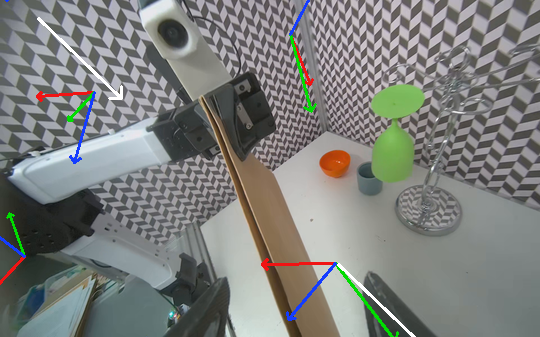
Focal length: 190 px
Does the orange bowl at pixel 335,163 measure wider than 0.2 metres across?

no

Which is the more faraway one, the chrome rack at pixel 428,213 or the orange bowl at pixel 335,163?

the orange bowl

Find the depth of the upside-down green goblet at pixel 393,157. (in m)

~0.371 metres

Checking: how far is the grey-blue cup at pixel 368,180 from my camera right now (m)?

~0.552 metres

